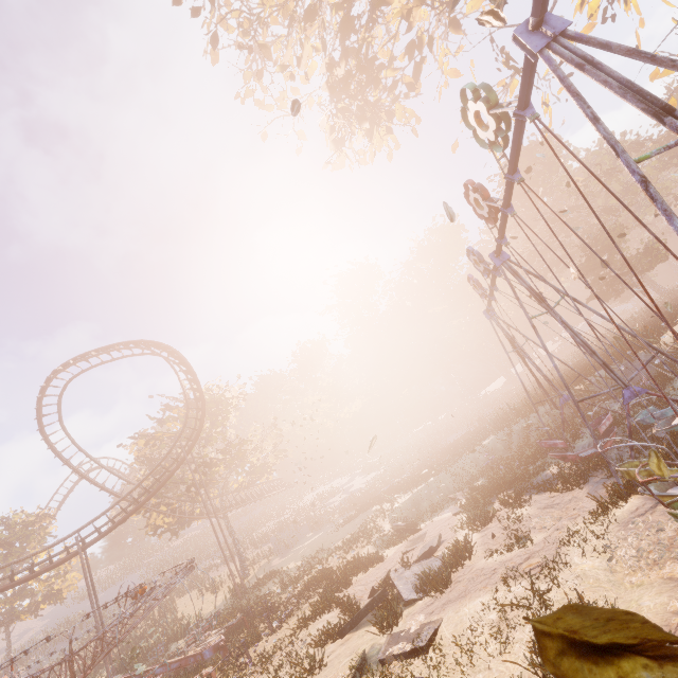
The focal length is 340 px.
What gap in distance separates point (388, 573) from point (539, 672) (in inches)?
329

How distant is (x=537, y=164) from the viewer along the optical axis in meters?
47.1

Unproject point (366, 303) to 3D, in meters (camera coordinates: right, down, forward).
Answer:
(6.21, -8.15, 77.88)

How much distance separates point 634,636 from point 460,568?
10.2 metres

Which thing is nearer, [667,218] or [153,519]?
[667,218]

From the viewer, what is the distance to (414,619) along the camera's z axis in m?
8.05

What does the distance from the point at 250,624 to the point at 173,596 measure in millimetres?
29172

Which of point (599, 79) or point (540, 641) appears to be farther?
point (599, 79)

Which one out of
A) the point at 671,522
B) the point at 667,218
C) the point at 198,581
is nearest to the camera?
the point at 667,218

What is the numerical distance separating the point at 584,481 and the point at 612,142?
10.1m

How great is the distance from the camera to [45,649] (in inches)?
1556

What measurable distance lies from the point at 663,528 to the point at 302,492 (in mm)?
63105

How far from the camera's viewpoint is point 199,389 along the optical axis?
2841cm

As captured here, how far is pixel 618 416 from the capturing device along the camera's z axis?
43.6ft

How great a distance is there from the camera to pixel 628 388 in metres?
7.61

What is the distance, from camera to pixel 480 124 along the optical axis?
5773 mm

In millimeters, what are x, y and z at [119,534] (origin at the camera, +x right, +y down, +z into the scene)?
(-39453, 35080, 60844)

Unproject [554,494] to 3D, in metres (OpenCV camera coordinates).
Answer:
(6.65, 4.79, 10.46)

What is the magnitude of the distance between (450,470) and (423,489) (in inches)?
77.0

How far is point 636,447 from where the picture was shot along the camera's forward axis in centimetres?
1008

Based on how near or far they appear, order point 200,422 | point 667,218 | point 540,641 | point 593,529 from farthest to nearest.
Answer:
point 200,422 → point 593,529 → point 667,218 → point 540,641

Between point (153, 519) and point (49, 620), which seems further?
point (49, 620)

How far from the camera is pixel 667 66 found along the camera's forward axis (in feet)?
10.4
